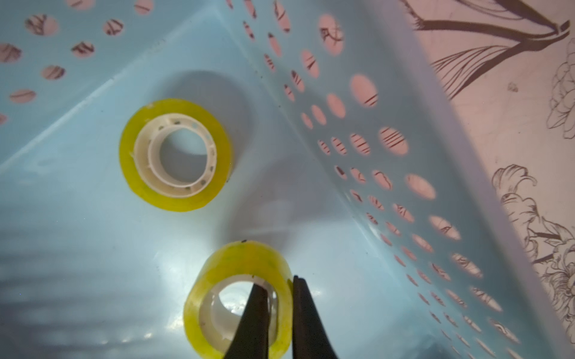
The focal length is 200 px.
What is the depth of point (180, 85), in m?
0.109
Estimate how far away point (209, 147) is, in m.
0.098
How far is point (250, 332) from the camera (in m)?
0.064
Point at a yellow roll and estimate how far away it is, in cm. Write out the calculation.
Position in the image: (168, 107)
Edge pixels: (142, 198), (207, 111)
Span in pixels = √((207 - 142)² + (198 - 111)²) = 109 px
True span ≈ 4.9 cm
Depth = focal length · true span / span in pixels = 200 · 4.9 / 109 = 9.0 cm
